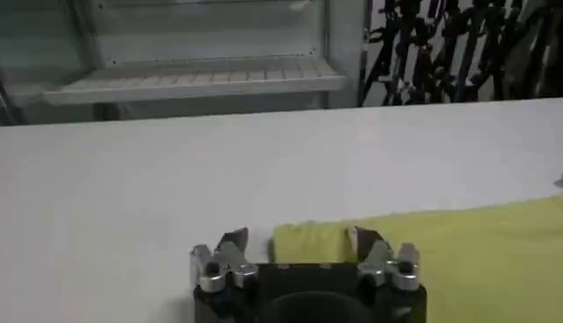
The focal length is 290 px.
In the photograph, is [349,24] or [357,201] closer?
[357,201]

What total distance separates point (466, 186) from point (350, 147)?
0.133 metres

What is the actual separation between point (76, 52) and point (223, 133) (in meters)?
1.034

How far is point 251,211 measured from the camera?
0.262 meters

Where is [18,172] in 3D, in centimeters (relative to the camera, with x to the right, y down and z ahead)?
(-30.4, 1.2, 33.5)

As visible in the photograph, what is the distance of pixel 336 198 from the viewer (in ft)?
0.898

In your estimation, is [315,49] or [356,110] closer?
[356,110]

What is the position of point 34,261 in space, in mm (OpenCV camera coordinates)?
(-186, 75, 217)

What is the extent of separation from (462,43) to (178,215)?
1.181m

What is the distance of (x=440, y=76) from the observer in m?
1.066

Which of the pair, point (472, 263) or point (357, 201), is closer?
point (472, 263)

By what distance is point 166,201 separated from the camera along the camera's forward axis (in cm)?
27.9

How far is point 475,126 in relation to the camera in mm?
412

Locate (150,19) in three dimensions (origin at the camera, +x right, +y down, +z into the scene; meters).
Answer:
(-0.500, -0.546, 1.122)

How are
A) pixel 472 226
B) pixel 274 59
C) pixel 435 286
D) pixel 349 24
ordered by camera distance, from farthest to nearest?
1. pixel 274 59
2. pixel 349 24
3. pixel 472 226
4. pixel 435 286

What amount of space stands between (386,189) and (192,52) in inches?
44.15

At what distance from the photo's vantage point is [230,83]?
2.918 feet

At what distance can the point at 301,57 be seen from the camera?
1185mm

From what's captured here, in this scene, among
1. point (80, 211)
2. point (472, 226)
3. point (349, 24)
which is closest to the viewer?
point (472, 226)

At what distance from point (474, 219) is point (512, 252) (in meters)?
0.038

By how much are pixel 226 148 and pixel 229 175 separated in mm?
70

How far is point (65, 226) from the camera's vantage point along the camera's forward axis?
251mm

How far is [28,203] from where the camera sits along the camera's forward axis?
283 millimetres
